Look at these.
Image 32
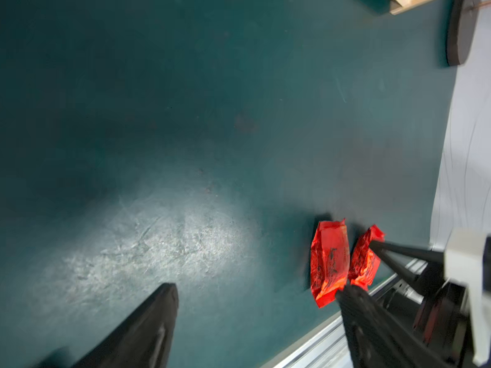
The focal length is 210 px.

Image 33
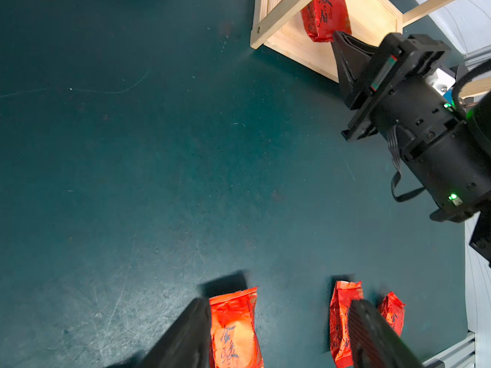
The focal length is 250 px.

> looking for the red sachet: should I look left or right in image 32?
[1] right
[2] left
1
